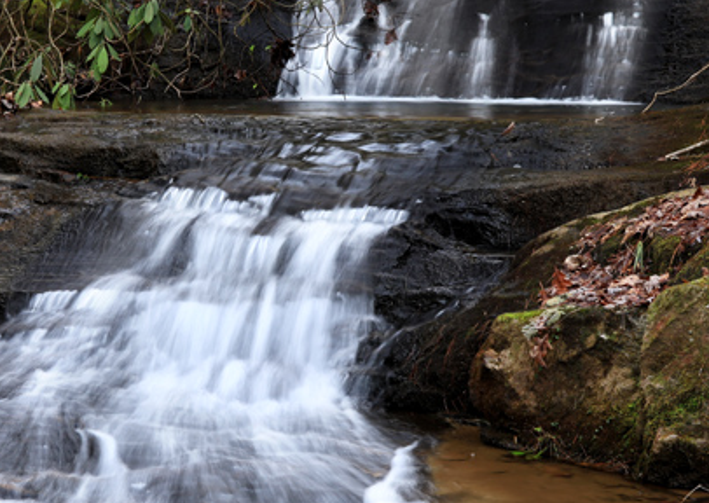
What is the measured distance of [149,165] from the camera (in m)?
8.49

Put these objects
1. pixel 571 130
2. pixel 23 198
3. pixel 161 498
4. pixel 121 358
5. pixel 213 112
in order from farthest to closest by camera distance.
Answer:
pixel 213 112
pixel 571 130
pixel 23 198
pixel 121 358
pixel 161 498

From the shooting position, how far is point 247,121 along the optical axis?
9418mm

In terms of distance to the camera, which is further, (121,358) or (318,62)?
(318,62)

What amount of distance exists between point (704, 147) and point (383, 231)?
258cm

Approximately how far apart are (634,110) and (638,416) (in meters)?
6.11

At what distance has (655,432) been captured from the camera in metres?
4.95

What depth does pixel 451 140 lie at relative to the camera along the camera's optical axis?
338 inches

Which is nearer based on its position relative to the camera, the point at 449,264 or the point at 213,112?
the point at 449,264

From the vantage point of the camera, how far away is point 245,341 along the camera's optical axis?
6.48m

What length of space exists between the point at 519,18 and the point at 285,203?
5940mm

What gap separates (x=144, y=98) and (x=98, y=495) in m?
8.16

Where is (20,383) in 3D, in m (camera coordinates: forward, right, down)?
(5.77, -1.98, 0.78)

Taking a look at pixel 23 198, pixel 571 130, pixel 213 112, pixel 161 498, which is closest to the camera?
pixel 161 498

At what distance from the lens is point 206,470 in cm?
503

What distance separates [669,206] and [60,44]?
26.5ft

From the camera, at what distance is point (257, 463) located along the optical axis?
5.18 metres

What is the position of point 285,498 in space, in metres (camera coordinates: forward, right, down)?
(4.78, -0.33, 1.18)

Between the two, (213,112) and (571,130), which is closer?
(571,130)

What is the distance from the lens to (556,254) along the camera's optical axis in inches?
245

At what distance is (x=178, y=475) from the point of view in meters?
4.94

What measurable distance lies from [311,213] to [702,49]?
241 inches

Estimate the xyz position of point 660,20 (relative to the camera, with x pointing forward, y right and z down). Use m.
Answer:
(12.18, 3.48, -2.66)
